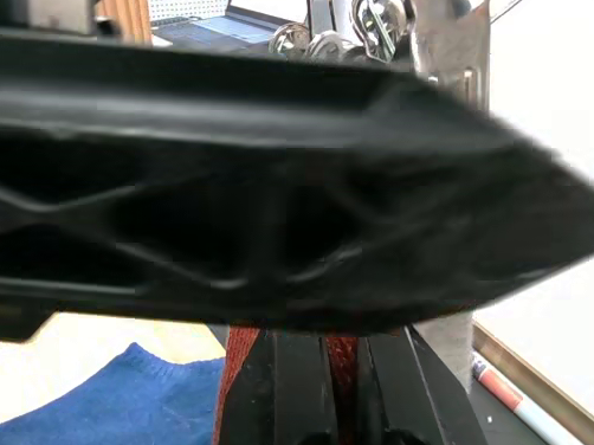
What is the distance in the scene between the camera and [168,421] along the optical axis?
251 mm

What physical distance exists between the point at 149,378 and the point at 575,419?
935mm

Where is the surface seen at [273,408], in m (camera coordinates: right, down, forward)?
(-0.003, 0.025, 0.060)

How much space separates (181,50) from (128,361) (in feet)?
0.896

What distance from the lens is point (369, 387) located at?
0.065 meters

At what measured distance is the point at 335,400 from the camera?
6.9 cm

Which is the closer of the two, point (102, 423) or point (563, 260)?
point (563, 260)

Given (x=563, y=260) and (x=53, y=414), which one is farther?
(x=53, y=414)

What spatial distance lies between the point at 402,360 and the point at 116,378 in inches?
9.96

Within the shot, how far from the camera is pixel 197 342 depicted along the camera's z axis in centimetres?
30.3

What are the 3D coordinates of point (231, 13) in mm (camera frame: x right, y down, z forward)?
(-182, -582, 1294)

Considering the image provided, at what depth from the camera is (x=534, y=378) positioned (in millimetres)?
950

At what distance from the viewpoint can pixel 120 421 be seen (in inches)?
9.85

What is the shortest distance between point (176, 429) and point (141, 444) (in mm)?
20

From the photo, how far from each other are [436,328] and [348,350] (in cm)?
1.6

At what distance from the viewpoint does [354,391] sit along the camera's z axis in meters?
0.069

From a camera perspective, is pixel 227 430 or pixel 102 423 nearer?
pixel 227 430

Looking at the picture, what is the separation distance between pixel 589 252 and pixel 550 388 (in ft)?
3.429

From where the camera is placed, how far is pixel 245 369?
6.6 centimetres

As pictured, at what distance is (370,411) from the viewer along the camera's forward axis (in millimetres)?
63

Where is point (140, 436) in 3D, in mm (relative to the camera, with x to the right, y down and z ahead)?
(-85, 116, 243)
